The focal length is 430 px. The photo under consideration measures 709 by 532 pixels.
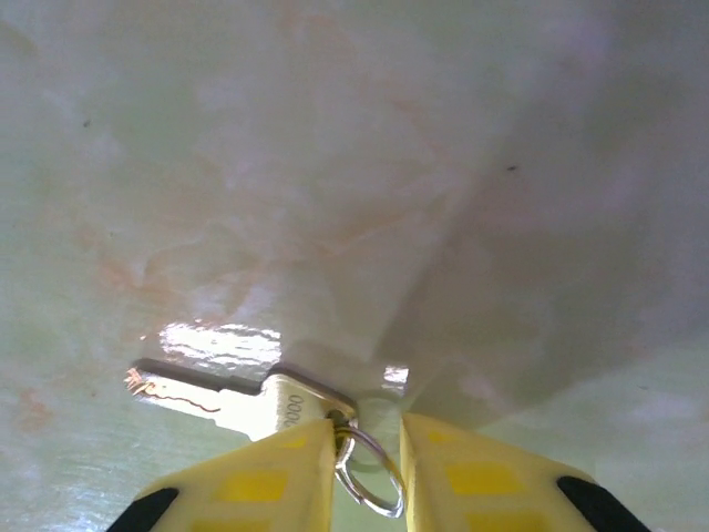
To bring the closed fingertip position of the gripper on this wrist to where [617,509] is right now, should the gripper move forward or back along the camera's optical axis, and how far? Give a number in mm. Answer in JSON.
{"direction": "back", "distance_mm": 37}

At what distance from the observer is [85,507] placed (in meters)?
0.118

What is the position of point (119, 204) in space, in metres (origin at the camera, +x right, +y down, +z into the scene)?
(-0.046, -0.012, 0.082)

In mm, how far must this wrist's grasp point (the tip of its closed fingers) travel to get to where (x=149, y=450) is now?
56

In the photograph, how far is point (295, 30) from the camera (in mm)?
67

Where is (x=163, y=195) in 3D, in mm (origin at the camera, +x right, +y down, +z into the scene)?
(-36, -13, 80)

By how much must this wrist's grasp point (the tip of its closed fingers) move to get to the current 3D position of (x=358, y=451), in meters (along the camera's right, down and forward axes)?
(-0.002, 0.005, 0.004)

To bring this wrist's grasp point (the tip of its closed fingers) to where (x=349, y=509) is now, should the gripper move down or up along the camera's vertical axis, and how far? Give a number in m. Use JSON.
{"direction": "down", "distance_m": 0.023}

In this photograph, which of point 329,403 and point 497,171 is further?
point 329,403

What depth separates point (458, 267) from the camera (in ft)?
0.255

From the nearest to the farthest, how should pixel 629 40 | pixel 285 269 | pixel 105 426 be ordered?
pixel 629 40
pixel 285 269
pixel 105 426

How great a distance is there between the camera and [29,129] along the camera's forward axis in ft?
0.258

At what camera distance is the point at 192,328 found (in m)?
0.090

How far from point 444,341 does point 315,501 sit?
3.7 centimetres

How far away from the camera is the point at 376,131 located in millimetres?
71

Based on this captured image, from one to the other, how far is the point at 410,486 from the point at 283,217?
52 mm

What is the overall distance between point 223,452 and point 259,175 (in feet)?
0.223

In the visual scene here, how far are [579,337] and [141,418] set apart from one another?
0.323 feet

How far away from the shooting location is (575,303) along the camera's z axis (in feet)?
0.254

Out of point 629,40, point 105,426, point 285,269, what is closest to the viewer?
point 629,40

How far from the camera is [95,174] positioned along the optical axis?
0.080 meters

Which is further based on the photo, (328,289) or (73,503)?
(73,503)

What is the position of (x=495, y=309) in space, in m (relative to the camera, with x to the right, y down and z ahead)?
(0.026, 0.008, 0.080)

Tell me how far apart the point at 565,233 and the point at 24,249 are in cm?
10.6

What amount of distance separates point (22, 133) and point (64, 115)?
0.010 meters

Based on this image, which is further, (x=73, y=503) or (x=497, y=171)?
(x=73, y=503)

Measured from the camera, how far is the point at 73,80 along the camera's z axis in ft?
0.243
